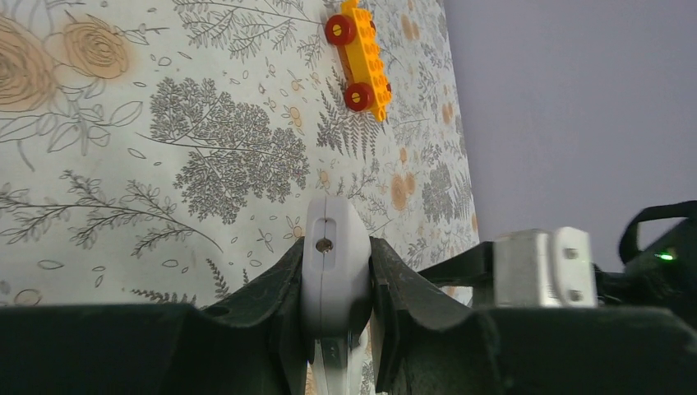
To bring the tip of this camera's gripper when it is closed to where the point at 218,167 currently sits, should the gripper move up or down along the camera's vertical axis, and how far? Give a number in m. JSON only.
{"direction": "up", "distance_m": 0.040}

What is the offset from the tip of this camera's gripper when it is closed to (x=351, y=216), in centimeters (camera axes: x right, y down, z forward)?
(0.3, -1.4, -3.7)

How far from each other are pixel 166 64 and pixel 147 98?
0.025 meters

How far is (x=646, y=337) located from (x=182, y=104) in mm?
221

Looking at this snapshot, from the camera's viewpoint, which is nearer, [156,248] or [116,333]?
[116,333]

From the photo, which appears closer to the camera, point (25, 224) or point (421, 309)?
point (421, 309)

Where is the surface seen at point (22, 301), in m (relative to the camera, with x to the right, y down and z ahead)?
(-0.127, 0.039, 0.136)

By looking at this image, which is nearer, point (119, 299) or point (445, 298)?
point (445, 298)

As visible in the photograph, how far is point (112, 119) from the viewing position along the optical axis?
170mm

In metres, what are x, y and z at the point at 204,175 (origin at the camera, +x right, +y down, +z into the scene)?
(-0.087, -0.015, 0.210)

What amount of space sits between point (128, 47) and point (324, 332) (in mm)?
177

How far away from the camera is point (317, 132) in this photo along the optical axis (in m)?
0.310

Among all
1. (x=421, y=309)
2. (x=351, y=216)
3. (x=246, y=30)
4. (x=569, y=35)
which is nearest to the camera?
(x=421, y=309)

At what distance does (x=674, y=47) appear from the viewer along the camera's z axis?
0.579m

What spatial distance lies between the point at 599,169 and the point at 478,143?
0.744 ft

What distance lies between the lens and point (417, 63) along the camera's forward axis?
21.65 inches

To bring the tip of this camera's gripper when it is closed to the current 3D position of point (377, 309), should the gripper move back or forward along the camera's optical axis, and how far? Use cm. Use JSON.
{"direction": "back", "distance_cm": 4.0}

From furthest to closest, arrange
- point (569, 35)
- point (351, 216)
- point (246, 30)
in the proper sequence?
1. point (569, 35)
2. point (246, 30)
3. point (351, 216)

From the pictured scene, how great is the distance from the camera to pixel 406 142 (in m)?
0.478

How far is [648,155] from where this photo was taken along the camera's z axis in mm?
618

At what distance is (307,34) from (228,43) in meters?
0.098

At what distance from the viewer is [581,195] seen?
2.228 ft

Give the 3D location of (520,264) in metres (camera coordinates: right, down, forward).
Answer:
(0.082, 0.031, 0.170)

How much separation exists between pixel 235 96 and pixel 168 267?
11.8 centimetres

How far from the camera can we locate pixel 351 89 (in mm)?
348

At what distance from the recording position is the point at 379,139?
1.349 ft

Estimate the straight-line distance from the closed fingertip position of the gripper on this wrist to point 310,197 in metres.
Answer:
0.148
